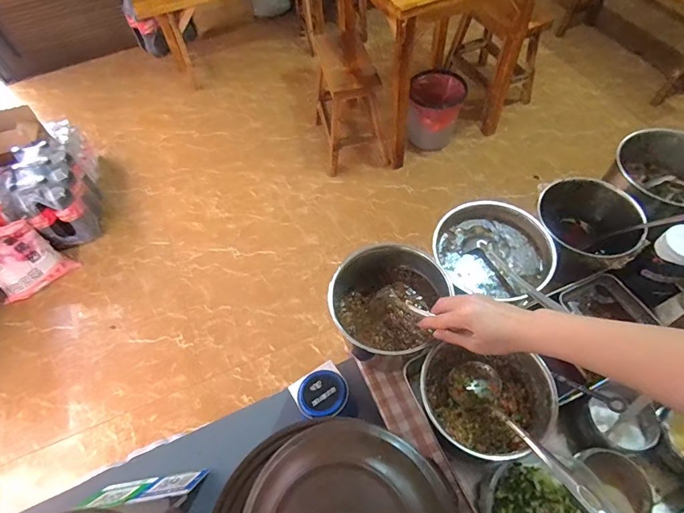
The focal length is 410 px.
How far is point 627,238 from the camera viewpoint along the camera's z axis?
0.683 meters

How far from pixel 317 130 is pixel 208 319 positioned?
103.0cm

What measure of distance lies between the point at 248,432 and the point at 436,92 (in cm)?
153.4

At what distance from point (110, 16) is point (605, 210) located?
2597mm

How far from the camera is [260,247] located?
1599mm

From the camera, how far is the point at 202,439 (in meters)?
0.646

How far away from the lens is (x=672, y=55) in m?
1.878

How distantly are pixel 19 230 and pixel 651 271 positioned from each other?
1779 mm

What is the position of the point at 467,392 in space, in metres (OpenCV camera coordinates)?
(0.169, 0.183, 0.547)

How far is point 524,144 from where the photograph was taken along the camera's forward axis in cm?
182.9

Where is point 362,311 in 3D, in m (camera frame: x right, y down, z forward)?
(0.031, 0.082, 0.609)

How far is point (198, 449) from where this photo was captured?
2.095 ft

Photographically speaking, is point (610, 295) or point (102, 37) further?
point (102, 37)

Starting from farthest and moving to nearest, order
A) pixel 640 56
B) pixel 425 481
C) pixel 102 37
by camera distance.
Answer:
pixel 102 37
pixel 640 56
pixel 425 481

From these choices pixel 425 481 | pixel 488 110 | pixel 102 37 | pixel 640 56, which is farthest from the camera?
pixel 102 37

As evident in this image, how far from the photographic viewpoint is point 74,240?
61.96 inches

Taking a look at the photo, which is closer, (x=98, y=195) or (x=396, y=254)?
(x=396, y=254)

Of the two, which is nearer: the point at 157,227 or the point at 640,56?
the point at 157,227

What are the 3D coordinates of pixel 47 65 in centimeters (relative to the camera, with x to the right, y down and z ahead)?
(-160.9, -104.1, 221.3)

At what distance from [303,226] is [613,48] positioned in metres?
1.895

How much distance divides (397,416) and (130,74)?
8.058 ft

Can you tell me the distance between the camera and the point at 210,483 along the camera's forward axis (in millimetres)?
619

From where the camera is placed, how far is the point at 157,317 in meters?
1.425
